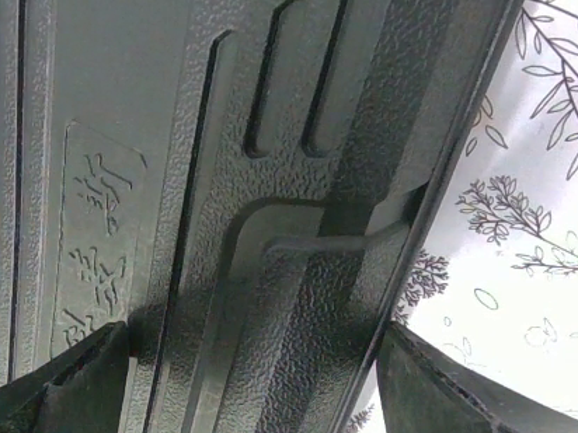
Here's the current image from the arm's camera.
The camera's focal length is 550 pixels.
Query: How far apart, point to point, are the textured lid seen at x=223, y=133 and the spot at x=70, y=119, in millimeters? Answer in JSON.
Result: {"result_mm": 49}
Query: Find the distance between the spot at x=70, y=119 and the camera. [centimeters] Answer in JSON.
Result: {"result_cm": 13.4}
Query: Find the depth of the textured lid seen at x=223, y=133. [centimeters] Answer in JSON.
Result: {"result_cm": 10.9}
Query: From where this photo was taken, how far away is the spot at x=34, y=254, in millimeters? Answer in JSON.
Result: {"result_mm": 157}
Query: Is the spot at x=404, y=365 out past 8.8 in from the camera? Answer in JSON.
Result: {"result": false}
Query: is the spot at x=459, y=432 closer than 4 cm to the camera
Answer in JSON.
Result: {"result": false}
